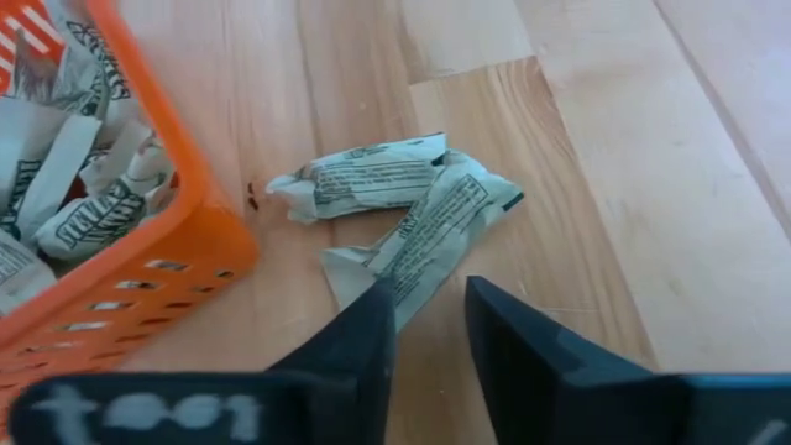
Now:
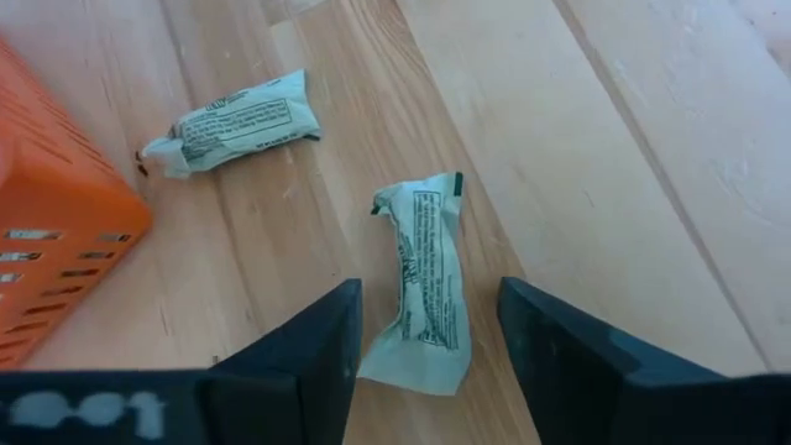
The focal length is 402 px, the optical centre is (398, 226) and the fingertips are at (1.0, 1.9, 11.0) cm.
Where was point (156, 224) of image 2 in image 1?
[258, 264]
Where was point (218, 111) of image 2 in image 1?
[355, 161]
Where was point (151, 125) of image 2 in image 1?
[270, 162]
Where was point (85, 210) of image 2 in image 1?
[219, 244]
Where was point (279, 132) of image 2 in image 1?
[414, 194]
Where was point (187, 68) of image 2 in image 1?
[317, 113]
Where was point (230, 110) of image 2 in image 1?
[368, 162]
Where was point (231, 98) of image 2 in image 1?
[371, 150]
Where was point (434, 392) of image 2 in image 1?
out of view
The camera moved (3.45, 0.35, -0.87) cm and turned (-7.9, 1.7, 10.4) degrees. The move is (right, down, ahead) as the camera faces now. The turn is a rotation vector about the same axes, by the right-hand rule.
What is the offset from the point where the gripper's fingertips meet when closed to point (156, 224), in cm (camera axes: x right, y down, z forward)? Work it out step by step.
Same point in image 1: (258, 264)
Lens distortion: small
Corrected for the turn = (258, 264) rotated by (7.9, -1.7, -10.4) degrees = (250, 235)
Parallax in x = 250 − 156 = 94 px
Pixels from centre = 250 − 398 = -148 px
Depth = (focal length × move right − pixels from centre × move ahead) ÷ parallax = (402 × 3.45 − (-148) × (-0.87)) ÷ 94 = (1386.9 − 128.76) ÷ 94 = 1258.14 ÷ 94 = 13.4 cm
Right of the camera = (x − centre x) × depth ÷ focal length = (156 − 398) × 13.4 ÷ 402 = -8.1 cm
Down from the camera = (y − centre y) × depth ÷ focal length = (224 − 226) × 13.4 ÷ 402 = -0.1 cm
From the fingertips = (right, down, depth) − fingertips = (-8.1, -0.1, 13.4) − (1.0, 1.9, 11.0) = (-9.1, -2.0, 2.4) cm
Between the fingers? no
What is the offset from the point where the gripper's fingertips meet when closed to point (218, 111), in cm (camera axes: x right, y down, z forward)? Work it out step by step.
Same point in image 1: (355, 161)
Lens distortion: small
Corrected for the turn = (355, 161) rotated by (7.9, -1.7, -10.4) degrees = (325, 113)
Parallax in x = 325 − 218 = 107 px
Pixels from centre = 325 − 398 = -73 px
Depth = (focal length × move right − pixels from centre × move ahead) ÷ parallax = (402 × 3.45 − (-73) × (-0.87)) ÷ 107 = (1386.9 − 63.51) ÷ 107 = 1323.39 ÷ 107 = 12.4 cm
Right of the camera = (x − centre x) × depth ÷ focal length = (218 − 398) × 12.4 ÷ 402 = -5.6 cm
Down from the camera = (y − centre y) × depth ÷ focal length = (111 − 226) × 12.4 ÷ 402 = -3.5 cm
From the fingertips = (right, down, depth) − fingertips = (-5.6, -3.5, 12.4) − (1.0, 1.9, 11.0) = (-6.6, -5.4, 1.4) cm
Between the fingers? no
